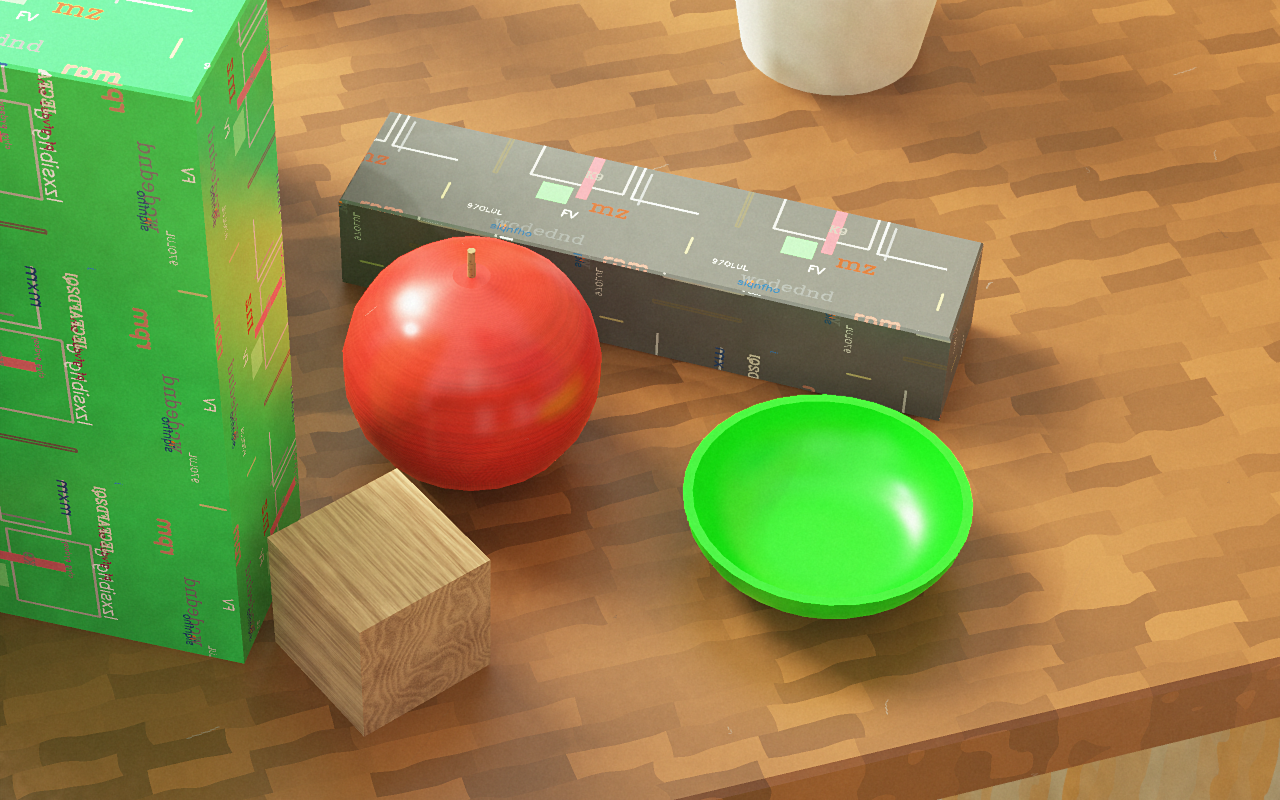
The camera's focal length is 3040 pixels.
Any idea how far the bowl at pixel (827, 505) is from the box at pixel (683, 261), in millimetres? -> 95 mm.
Quick sanity check: the bowl at pixel (827, 505) more than 380 mm out from the camera? (yes/no) -> Yes.
Is distance camera to the block at pixel (380, 600) smaller than 2000 mm? (yes/no) -> Yes.
